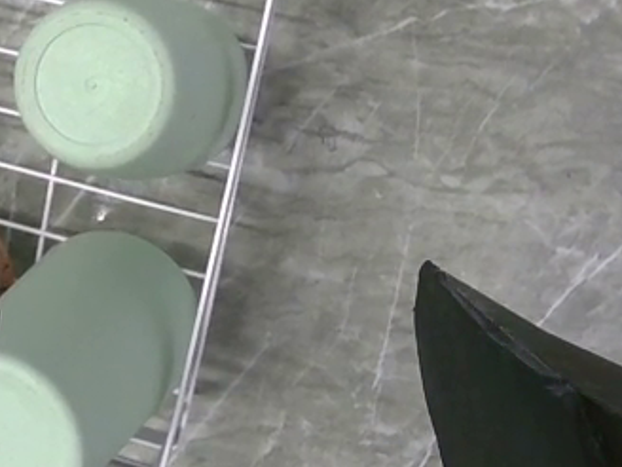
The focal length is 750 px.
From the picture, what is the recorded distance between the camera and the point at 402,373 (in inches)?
15.68

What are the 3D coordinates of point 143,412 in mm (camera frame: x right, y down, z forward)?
(-62, 66, 274)

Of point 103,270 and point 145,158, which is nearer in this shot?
point 145,158

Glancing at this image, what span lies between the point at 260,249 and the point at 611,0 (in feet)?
0.678

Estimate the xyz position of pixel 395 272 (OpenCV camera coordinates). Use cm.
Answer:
(4.2, 1.9, 38.8)

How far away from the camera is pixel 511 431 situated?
102 mm

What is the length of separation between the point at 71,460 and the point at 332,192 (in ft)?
0.661

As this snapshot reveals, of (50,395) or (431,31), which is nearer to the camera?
(50,395)

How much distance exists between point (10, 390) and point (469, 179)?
245 millimetres

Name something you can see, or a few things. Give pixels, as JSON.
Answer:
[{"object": "white wire dish rack", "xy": [251, 92]}]

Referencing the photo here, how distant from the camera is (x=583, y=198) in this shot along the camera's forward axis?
381 mm

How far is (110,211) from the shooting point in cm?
38.1

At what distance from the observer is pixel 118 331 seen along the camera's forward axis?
26.1 cm

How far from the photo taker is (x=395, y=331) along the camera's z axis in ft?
1.293

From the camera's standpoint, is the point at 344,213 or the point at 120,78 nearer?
the point at 120,78

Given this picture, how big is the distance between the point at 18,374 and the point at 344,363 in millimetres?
212

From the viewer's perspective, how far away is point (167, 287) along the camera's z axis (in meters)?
0.314

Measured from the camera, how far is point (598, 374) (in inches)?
3.78
